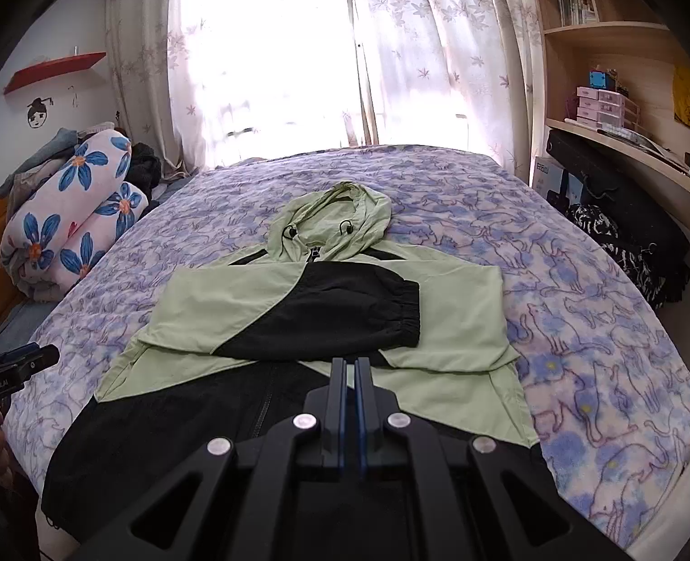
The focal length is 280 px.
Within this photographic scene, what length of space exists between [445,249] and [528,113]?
1.07 m

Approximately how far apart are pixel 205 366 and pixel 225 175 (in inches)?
42.09

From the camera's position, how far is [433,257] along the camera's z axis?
46.3cm

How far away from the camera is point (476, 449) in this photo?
0.06 metres

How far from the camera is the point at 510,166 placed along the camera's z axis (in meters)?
1.06

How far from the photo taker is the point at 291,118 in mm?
1252

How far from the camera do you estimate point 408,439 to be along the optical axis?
0.218 feet

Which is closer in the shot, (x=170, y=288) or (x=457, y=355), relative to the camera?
(x=457, y=355)

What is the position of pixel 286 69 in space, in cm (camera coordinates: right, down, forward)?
(-29.3, -105.6, 106.7)

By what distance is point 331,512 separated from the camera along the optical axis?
0.16 m

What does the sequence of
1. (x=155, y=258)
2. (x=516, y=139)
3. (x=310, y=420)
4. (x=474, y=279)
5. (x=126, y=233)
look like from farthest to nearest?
(x=516, y=139)
(x=126, y=233)
(x=155, y=258)
(x=474, y=279)
(x=310, y=420)

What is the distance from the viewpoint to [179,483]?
46mm

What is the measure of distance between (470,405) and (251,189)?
2.998 ft

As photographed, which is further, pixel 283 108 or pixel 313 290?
pixel 283 108

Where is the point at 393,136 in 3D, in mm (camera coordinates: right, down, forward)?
(239, -725, 1252)

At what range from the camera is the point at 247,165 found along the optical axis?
1267 millimetres

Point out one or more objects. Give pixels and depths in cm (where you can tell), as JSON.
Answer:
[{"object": "black bag", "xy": [620, 217]}, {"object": "black-cuffed sleeve", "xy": [348, 312], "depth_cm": 35.6}, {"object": "jacket", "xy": [239, 308], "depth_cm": 38.2}]

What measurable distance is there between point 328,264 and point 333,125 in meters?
1.11
